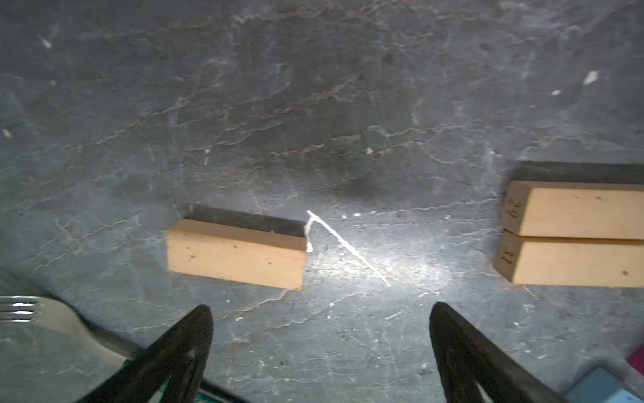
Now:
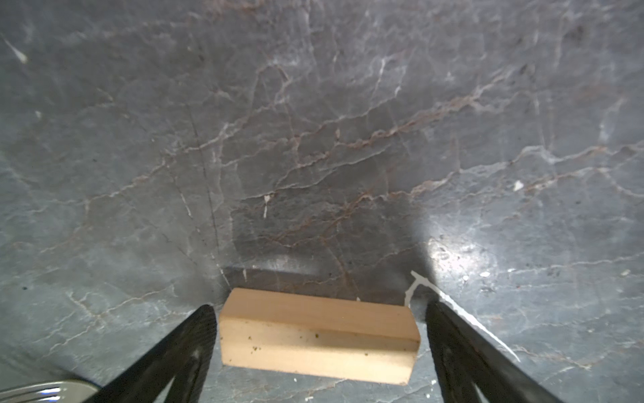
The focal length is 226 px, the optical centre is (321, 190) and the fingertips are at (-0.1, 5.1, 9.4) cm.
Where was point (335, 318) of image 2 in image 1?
[250, 238]
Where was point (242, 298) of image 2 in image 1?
[186, 222]
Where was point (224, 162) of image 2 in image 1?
[179, 123]
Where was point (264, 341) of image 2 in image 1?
[198, 250]
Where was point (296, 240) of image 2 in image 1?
[227, 183]
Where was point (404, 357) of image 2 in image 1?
[296, 266]
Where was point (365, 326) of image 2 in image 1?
[270, 243]
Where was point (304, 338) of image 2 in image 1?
[226, 248]
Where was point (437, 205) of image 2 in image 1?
[319, 161]
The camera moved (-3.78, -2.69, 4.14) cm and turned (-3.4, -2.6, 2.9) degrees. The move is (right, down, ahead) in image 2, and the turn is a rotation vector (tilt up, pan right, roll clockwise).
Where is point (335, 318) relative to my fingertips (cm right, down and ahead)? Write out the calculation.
Same point in image 1: (250, 238)
Lens distortion: small
Corrected for the turn = (250, 238) rotated by (3.4, 2.6, -2.9) degrees = (264, 227)
Parallax in y = 227 − 318 = -91 px
Pixels from centre = 227 − 190 = 37 px
Depth = (focal length × move down − pixels from centre × move ahead) / parallax = (226 × (-2.69) − 37 × 4.14) / (-91) = (-607.94 − 153.18) / (-91) = -761.12 / (-91) = 8.4 cm
Right of the camera ≈ 0.5 cm
Down from the camera ≈ 4.4 cm
From the fingertips = (right, down, depth) − fingertips = (0.5, 4.4, 8.4) − (-0.1, 5.1, 9.4) = (0.6, -0.7, -1.0) cm
If I closed now, would that point be between the fingertips? maybe
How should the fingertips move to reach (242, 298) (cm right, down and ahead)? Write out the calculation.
Same point in image 1: (186, 222)
Lens distortion: small
Corrected for the turn = (186, 222) rotated by (3.4, 2.6, -2.9) degrees = (202, 214)
Parallax in y = 214 − 298 = -84 px
Pixels from centre = 214 − 190 = 24 px
Depth = (focal length × move down − pixels from centre × move ahead) / parallax = (226 × (-2.69) − 24 × 4.14) / (-84) = (-607.94 − 99.36) / (-84) = -707.3 / (-84) = 8.4 cm
Right of the camera ≈ -2.9 cm
Down from the camera ≈ 3.8 cm
From the fingertips = (right, down, depth) − fingertips = (-2.9, 3.8, 8.4) − (-0.1, 5.1, 9.4) = (-2.8, -1.3, -1.0) cm
If I closed now, would that point be between the fingertips? maybe
